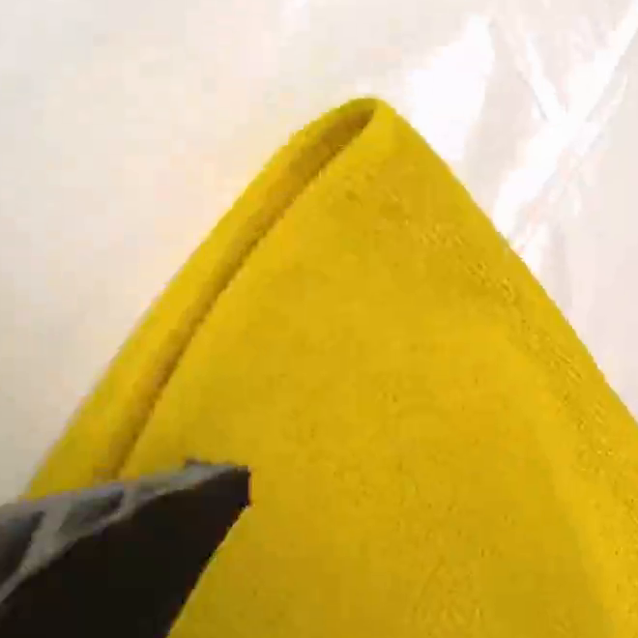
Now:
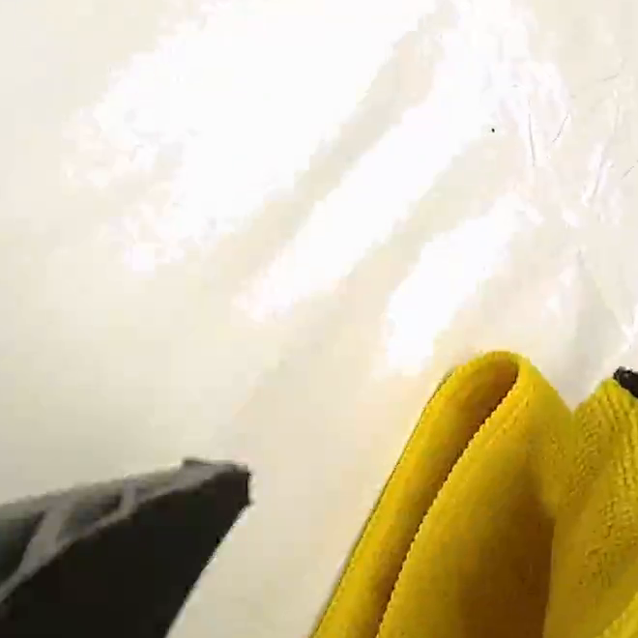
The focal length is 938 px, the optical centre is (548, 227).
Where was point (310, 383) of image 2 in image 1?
[76, 98]
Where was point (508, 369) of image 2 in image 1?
[367, 110]
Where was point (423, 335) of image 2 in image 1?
[258, 70]
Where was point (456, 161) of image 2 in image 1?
out of view
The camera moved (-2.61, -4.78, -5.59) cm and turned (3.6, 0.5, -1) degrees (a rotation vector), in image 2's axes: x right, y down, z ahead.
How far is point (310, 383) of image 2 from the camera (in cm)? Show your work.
Same point in image 1: (76, 98)
Lens distortion: too large to triangulate
Depth by eye: about 20.6 cm
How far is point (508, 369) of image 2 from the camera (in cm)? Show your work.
Same point in image 1: (367, 110)
Lens distortion: small
Without the rotation = (367, 110) rotated by (-3.6, -0.5, 1) degrees = (361, 166)
Disparity in y = 166 - 369 = -203 px
Pixels from centre = 166 - 227 = -61 px
Depth = (focal length * move down - pixels from centre * move ahead) / disparity = (938 * (-4.78) - (-61) * (-5.59)) / (-203) = (-4483.64 - 340.99) / (-203) = -4824.63 / (-203) = 23.8 cm
